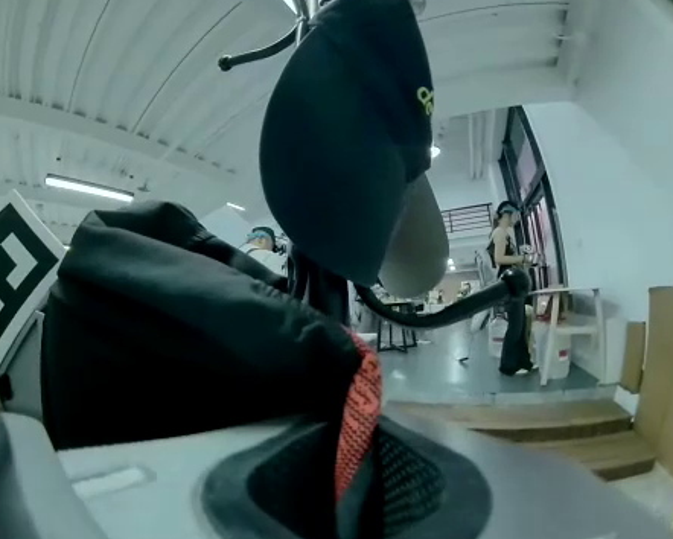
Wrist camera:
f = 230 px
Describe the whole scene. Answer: A dark cap hangs from a rack with curved black hooks, next to a bulky black fabric item, with the gripper close in the foreground. Behind them is a bright indoor space with white walls, a ribbed white ceiling and wooden steps. A person in dark clothing stands near tall dark-framed windows on the right, and another person is partly hidden behind the black item.
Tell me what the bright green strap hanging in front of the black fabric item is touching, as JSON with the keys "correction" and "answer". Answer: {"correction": "The strap is red, not bright green.", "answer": "It hangs against the black fabric item and down into the dark gripper opening."}
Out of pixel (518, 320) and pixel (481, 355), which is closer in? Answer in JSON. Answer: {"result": "pixel (518, 320)"}
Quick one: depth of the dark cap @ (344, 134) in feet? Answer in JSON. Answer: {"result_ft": 0.3}
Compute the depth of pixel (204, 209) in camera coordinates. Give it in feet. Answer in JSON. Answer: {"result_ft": 11.4}
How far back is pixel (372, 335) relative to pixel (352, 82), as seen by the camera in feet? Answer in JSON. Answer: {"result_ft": 5.7}
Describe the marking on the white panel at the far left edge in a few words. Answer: Bold black-and-white blocky pattern
